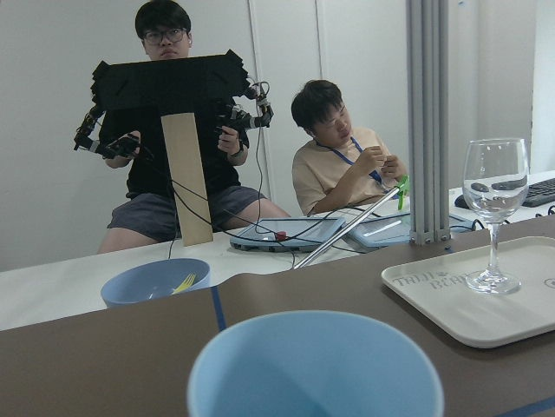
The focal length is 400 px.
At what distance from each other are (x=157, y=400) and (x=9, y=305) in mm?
798

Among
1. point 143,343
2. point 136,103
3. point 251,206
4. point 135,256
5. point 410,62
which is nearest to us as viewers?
point 143,343

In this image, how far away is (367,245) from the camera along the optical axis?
1.008 metres

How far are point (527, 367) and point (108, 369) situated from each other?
457 mm

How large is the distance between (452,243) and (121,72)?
3.082ft

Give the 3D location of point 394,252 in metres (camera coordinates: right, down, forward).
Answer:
(0.204, 0.073, 0.710)

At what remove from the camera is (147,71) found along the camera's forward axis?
44.07 inches

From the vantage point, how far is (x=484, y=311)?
0.487 meters

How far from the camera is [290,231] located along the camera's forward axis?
3.869 ft

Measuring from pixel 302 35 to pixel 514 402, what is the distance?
247.2 centimetres

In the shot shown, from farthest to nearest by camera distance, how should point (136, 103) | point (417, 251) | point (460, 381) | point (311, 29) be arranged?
point (311, 29) > point (136, 103) > point (417, 251) > point (460, 381)

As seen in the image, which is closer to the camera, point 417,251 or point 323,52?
point 417,251

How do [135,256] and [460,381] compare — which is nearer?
[460,381]

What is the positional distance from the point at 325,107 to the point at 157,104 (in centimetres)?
66.0

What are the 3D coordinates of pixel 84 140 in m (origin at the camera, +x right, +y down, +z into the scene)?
(-0.614, -0.224, 1.280)

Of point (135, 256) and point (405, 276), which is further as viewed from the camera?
point (135, 256)

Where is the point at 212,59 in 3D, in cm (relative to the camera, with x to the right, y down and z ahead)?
(-18.7, -43.4, 115.7)

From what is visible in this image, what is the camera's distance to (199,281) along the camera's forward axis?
2.394ft

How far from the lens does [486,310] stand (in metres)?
0.489

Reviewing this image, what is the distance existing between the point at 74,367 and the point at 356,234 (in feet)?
2.450

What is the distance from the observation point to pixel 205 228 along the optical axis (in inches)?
49.10

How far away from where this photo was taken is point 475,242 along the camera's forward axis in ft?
2.276

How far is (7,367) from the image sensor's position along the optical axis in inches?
20.55
